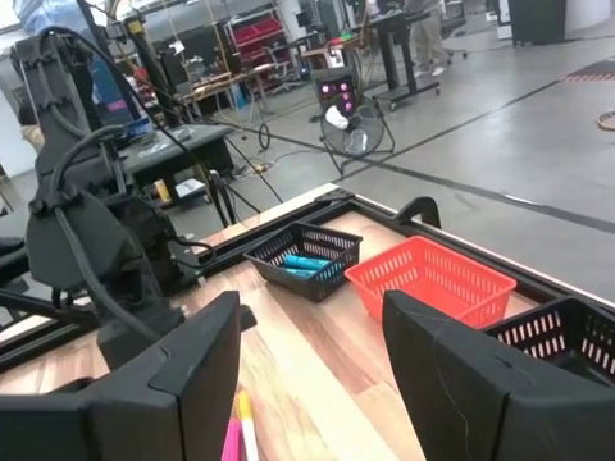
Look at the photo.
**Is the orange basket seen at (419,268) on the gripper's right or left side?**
I'm going with right.

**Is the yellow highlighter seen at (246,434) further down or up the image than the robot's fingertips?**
In the image, the yellow highlighter seen at (246,434) appears further down.

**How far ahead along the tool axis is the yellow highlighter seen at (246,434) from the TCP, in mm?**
Around 209 millimeters forward.

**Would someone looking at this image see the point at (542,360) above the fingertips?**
No.

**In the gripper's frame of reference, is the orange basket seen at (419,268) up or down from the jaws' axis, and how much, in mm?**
The TCP, moving up or down in the end effector's frame to center on the orange basket seen at (419,268), needs to go 170 millimeters down.

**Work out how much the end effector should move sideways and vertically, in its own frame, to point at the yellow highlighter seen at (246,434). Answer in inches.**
Go 1.4 inches to the left and 10.5 inches down.

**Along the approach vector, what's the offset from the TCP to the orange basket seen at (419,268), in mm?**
That'd be 376 millimeters.

